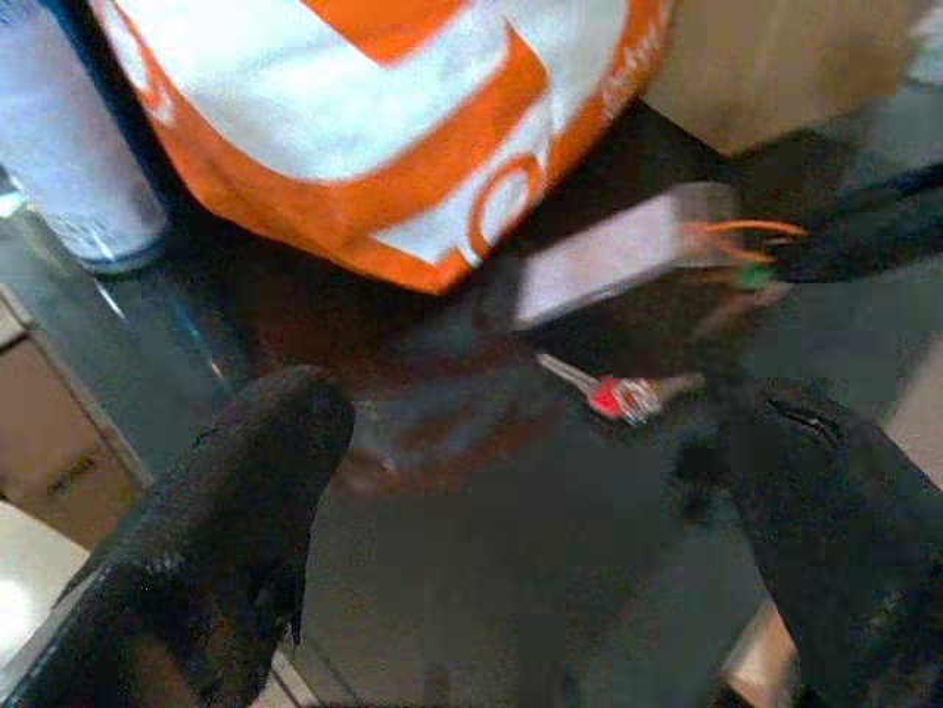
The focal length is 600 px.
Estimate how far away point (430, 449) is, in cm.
27.4
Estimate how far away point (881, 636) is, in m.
0.064
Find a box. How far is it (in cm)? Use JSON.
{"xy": [752, 73], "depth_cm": 34.6}
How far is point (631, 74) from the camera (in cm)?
34.0
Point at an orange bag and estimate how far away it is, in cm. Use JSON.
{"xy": [380, 139], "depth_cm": 23.8}
